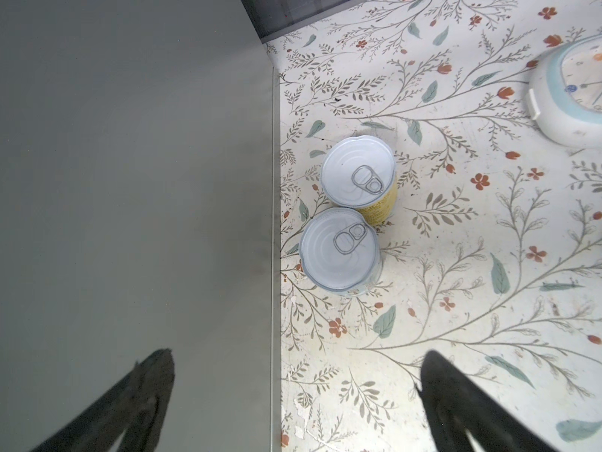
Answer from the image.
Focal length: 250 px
### Would you say the surface at x=473, y=220 or the surface at x=245, y=420 is farther from the camera?
the surface at x=473, y=220

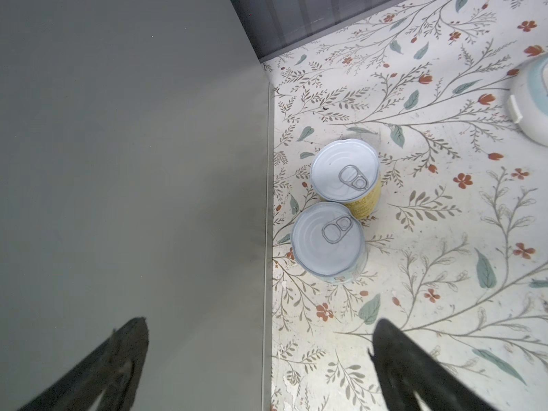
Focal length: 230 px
### Would you say the surface at x=303, y=16 or the surface at x=396, y=134 is farther from the camera?
the surface at x=303, y=16

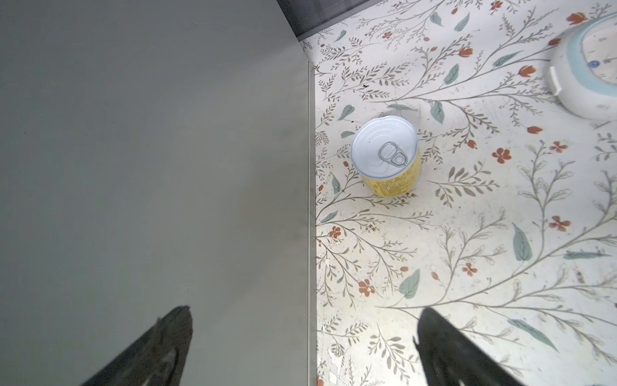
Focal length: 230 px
### Would you say the surface at x=296, y=329 or the surface at x=237, y=102 is farther from the camera?
the surface at x=296, y=329

